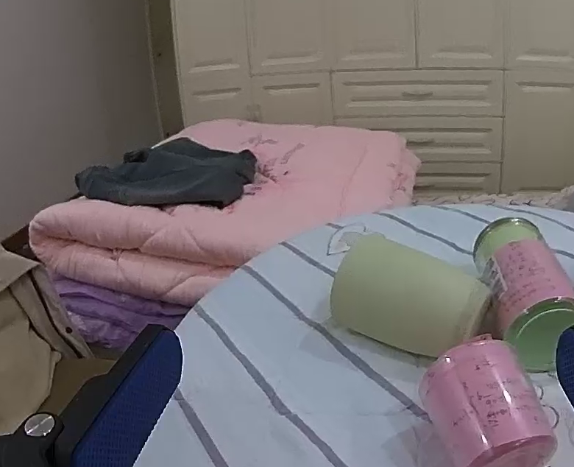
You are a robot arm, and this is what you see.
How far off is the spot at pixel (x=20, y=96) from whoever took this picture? I'd estimate 234.8 cm.
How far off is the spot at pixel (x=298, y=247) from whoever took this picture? I'd estimate 50.4 cm.
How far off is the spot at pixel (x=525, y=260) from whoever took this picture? I'd estimate 30.3 cm.
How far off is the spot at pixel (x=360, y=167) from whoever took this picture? I'd estimate 128.1 cm.
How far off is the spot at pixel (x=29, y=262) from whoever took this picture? I'd estimate 72.3 cm.
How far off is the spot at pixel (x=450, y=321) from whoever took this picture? I'd estimate 28.7 cm.
